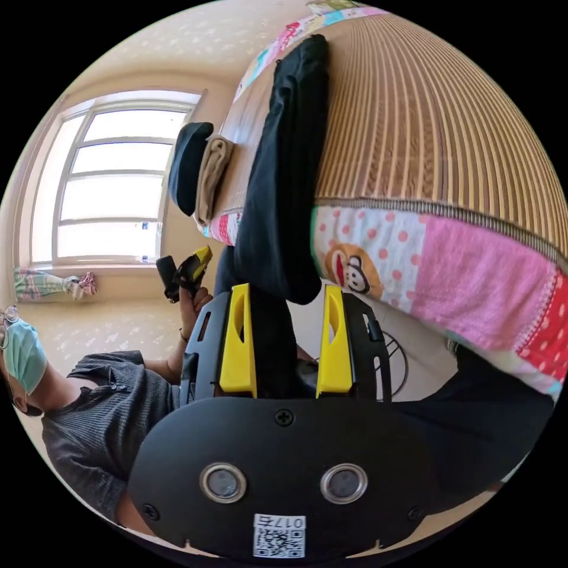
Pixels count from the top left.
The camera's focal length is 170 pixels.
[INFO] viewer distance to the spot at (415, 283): 11.8 cm
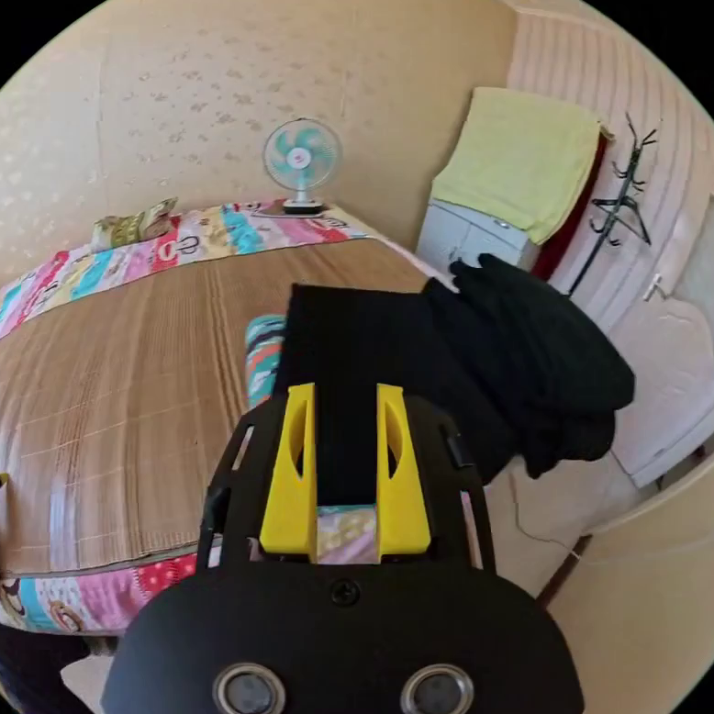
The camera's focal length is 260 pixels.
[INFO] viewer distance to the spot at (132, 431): 40.4 cm
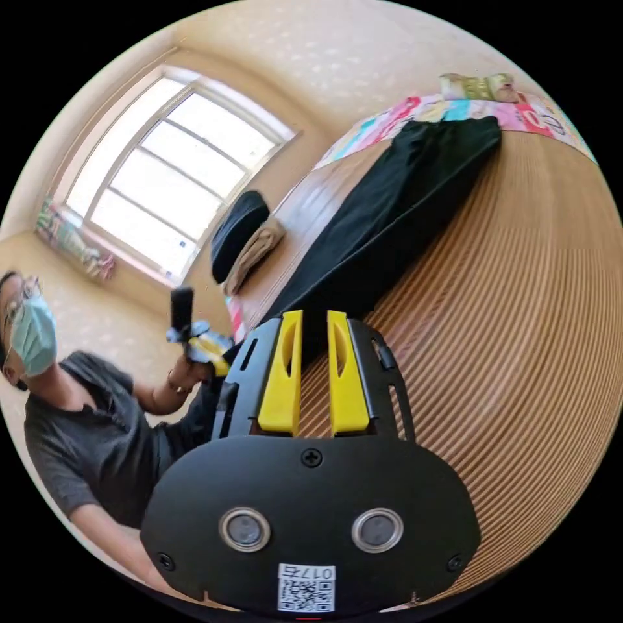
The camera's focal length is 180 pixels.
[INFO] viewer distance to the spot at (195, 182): 131.2 cm
